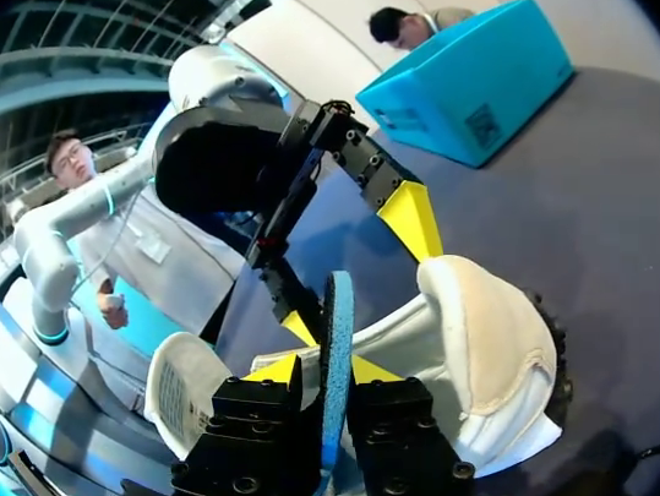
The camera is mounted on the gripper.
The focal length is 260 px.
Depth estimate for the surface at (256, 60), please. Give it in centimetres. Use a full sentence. Relative to the camera, the surface at (256, 60) sits at a depth of 139.4 cm.
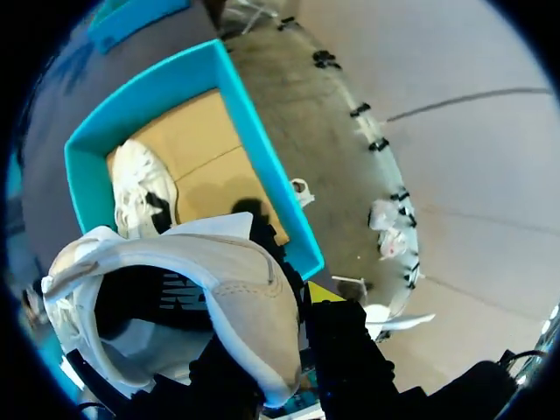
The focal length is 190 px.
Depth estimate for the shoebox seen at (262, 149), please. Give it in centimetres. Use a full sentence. Relative to the camera, the shoebox seen at (262, 149) sits at a depth of 22.2 cm.
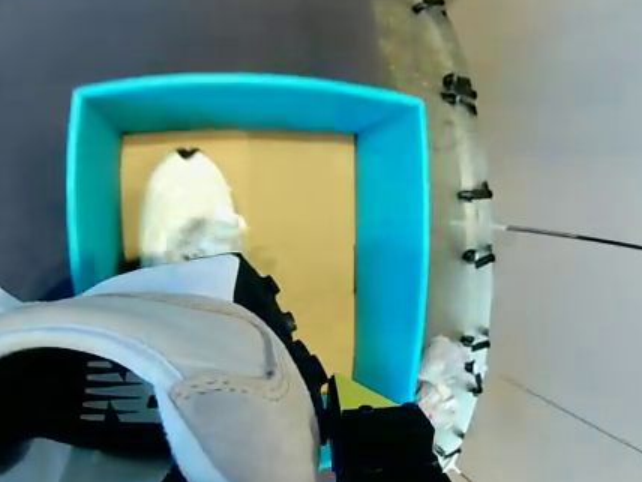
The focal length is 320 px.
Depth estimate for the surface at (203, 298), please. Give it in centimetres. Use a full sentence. Relative to the camera, the surface at (203, 298) sits at a depth of 10.1 cm.
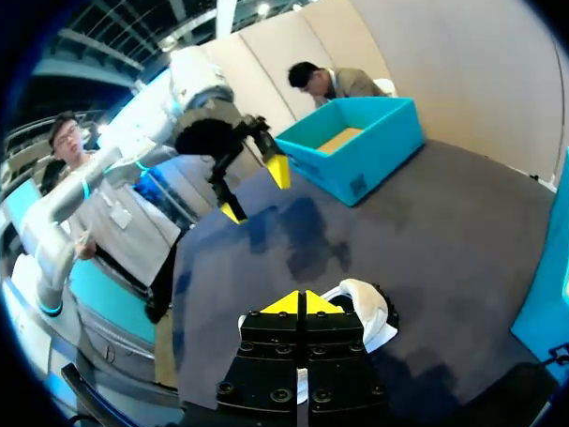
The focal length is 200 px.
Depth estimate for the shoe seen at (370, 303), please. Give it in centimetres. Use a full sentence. Relative to the camera, the shoe seen at (370, 303) sits at a depth of 17.7 cm.
